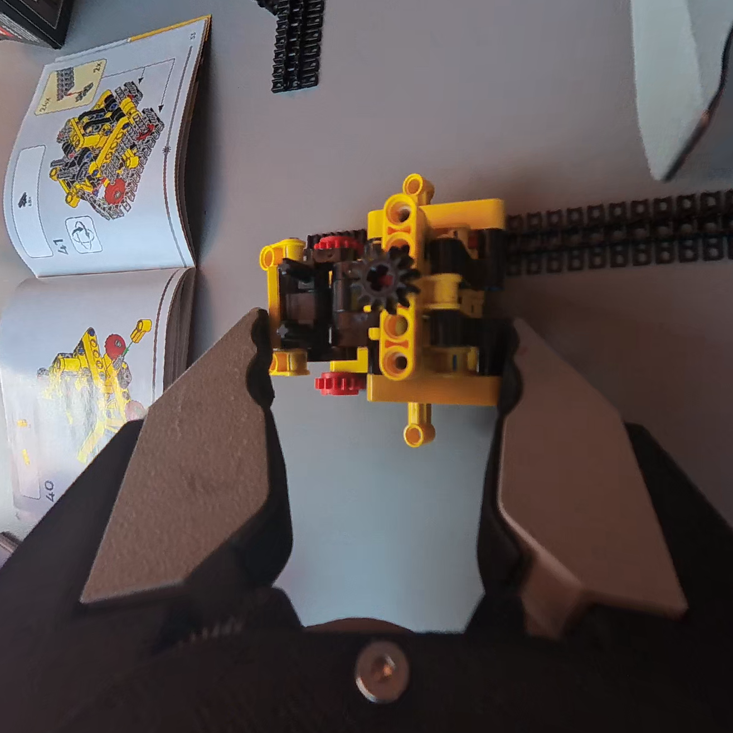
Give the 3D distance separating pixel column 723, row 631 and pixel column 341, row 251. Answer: 11.3 cm
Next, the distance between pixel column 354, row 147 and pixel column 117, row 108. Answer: 11.9 cm
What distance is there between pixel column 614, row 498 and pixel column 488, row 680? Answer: 3.9 cm
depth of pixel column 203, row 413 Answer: 9.4 cm
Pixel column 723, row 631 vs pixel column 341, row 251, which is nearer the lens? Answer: pixel column 723, row 631
